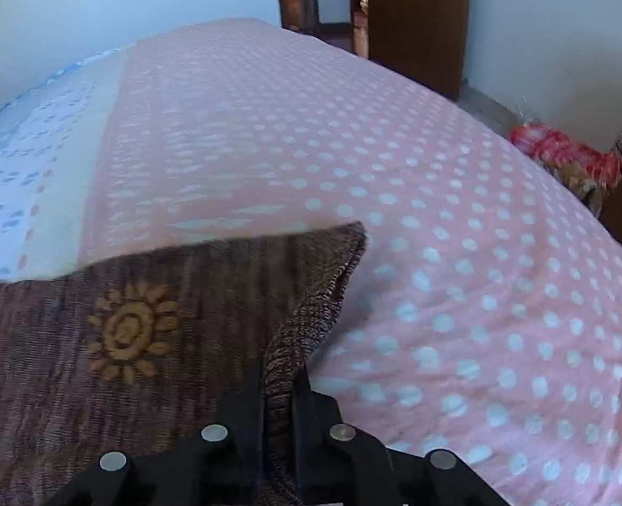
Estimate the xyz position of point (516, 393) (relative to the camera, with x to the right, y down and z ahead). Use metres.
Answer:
(0.091, 0.057, 0.112)

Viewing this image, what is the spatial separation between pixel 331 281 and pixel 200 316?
0.062 m

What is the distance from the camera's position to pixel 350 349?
0.432 feet

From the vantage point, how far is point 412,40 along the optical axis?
5.865 ft

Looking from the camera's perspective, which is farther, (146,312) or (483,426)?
(146,312)

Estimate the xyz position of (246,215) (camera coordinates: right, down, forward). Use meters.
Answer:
(-0.038, -0.022, 0.191)

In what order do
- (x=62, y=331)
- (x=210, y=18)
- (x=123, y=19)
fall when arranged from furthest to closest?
(x=210, y=18) → (x=123, y=19) → (x=62, y=331)

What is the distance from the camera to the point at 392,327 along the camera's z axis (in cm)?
13.8

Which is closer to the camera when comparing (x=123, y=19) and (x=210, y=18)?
(x=123, y=19)

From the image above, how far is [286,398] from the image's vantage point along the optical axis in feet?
0.311

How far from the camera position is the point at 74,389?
0.117 metres

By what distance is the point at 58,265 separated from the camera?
6.96 inches

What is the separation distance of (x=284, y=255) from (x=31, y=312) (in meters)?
0.164

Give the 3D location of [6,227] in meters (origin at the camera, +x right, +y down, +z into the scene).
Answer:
(-0.283, -0.033, 0.210)

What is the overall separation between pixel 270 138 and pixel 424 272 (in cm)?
16.7

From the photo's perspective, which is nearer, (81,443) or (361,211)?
(81,443)

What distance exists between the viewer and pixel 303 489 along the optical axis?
6.0cm

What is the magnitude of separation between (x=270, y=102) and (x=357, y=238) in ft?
0.719

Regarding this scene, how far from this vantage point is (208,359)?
12.9 centimetres

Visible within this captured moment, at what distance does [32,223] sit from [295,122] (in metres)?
0.250

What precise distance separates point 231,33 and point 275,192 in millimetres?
672

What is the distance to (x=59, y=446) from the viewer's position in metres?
0.096

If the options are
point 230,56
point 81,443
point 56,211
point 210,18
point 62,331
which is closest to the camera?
point 81,443
